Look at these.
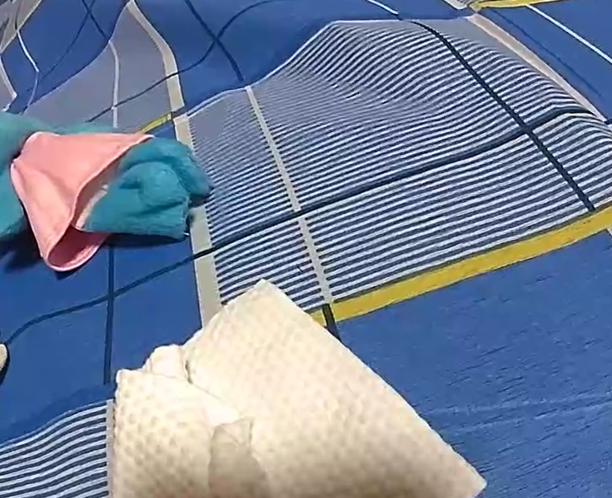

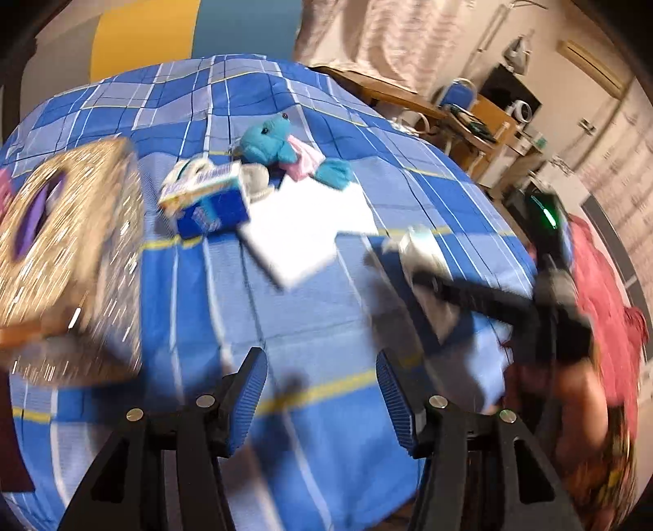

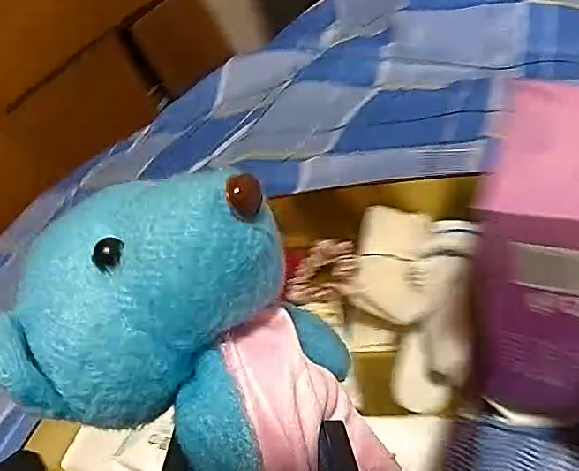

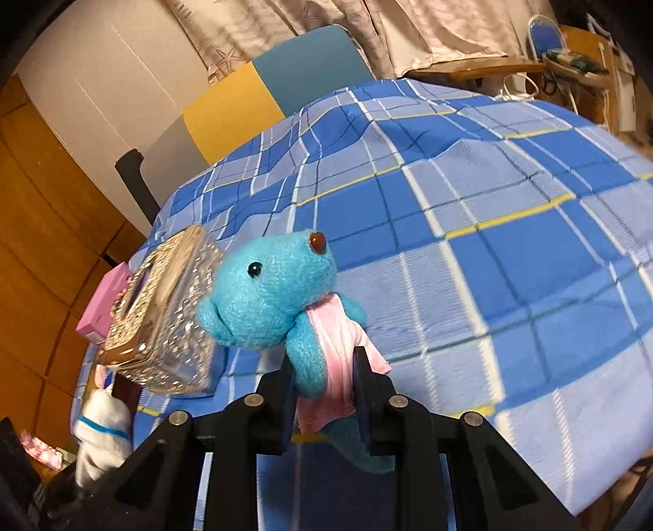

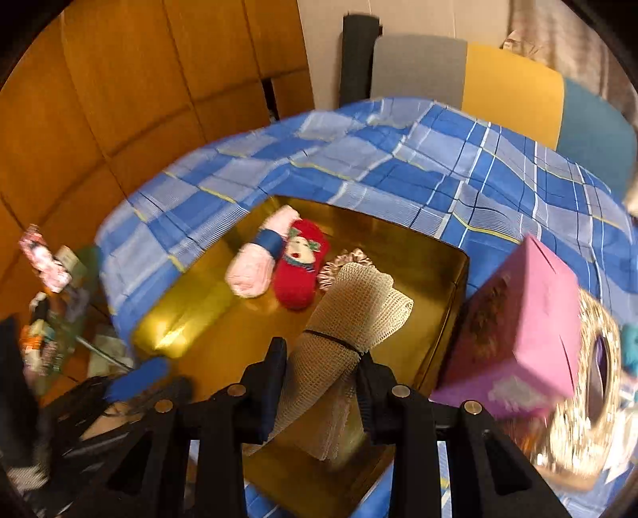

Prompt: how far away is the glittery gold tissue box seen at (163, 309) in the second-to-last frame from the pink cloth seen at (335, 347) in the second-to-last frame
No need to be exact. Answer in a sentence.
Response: I get 16 centimeters.

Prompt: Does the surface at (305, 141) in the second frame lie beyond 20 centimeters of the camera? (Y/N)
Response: Y.

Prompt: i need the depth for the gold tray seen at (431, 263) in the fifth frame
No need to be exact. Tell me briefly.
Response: 26 centimeters from the camera.

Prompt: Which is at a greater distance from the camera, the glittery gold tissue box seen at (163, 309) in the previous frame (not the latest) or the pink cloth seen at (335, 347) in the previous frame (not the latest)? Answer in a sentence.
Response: The glittery gold tissue box is further.

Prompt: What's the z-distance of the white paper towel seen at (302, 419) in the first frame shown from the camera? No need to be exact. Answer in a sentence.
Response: The depth is 13 centimeters.

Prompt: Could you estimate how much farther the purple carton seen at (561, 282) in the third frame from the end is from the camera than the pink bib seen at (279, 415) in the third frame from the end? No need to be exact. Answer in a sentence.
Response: It's 7 centimeters deeper.

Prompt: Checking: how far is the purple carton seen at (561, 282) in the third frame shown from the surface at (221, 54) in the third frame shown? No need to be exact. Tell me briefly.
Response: Around 155 centimeters.

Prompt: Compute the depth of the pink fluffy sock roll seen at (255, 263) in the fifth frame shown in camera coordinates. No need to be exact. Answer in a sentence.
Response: I'd say 27 centimeters.

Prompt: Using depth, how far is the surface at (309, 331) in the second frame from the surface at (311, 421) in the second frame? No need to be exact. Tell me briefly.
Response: Looks like 7 centimeters.

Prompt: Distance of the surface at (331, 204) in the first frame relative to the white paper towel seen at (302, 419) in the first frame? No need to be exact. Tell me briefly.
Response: roughly 8 centimeters

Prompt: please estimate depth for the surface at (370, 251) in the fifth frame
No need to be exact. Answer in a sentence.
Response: It's roughly 30 centimeters from the lens.

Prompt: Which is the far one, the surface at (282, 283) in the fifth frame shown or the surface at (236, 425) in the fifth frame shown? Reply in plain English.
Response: The surface at (282, 283) in the fifth frame shown, I'd say.

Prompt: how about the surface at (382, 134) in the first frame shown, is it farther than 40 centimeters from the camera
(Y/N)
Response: N.

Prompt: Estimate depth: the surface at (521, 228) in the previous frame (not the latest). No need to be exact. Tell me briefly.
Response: Roughly 17 centimeters from the viewpoint.

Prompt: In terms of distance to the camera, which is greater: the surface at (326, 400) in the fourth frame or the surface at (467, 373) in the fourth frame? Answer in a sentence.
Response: I think the surface at (467, 373) in the fourth frame.

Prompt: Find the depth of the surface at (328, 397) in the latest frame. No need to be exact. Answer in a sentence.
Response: It's about 10 centimeters away.

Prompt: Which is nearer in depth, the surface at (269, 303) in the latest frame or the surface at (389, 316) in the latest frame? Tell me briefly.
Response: The surface at (389, 316) in the latest frame.

